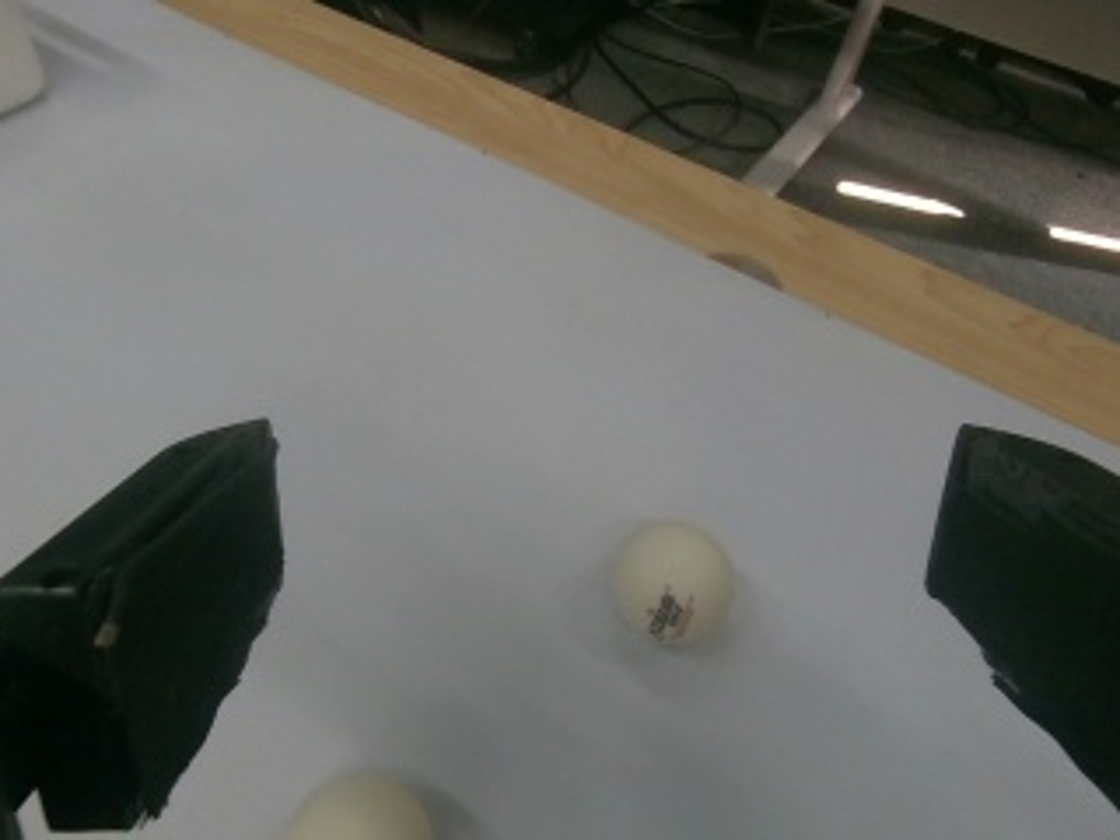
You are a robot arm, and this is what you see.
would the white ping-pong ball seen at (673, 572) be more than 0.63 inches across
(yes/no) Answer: Yes
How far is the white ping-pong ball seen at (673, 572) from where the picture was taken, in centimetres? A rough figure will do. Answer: About 24 centimetres
